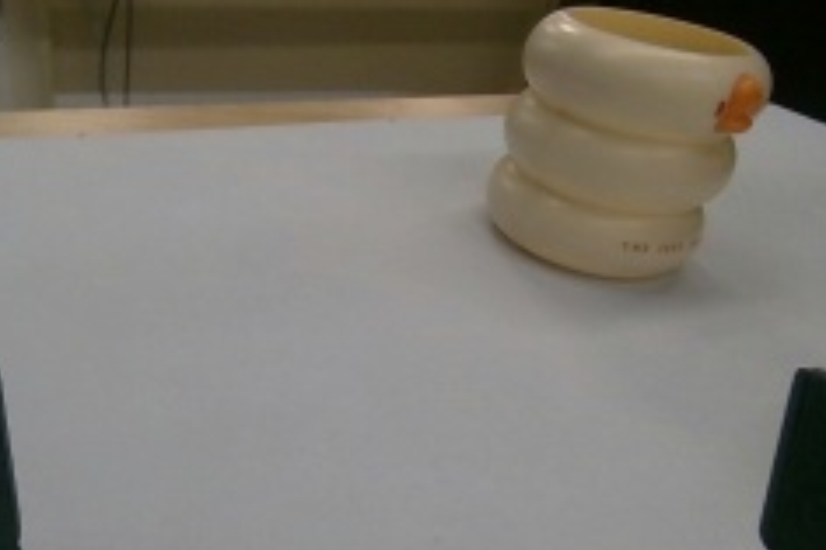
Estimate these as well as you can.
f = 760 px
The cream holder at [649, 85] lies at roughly 30cm from the camera.
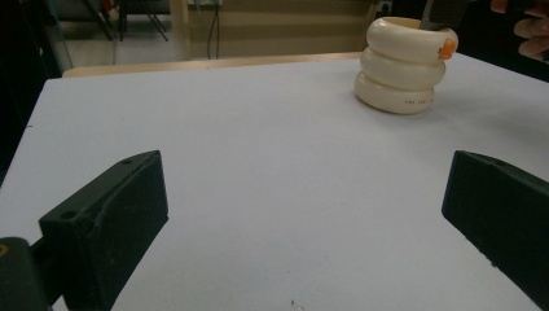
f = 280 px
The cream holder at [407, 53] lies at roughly 31cm from the camera.
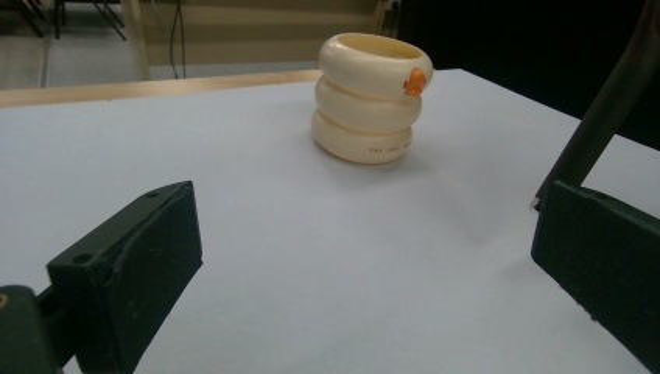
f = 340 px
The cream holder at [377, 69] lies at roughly 27cm from the camera.
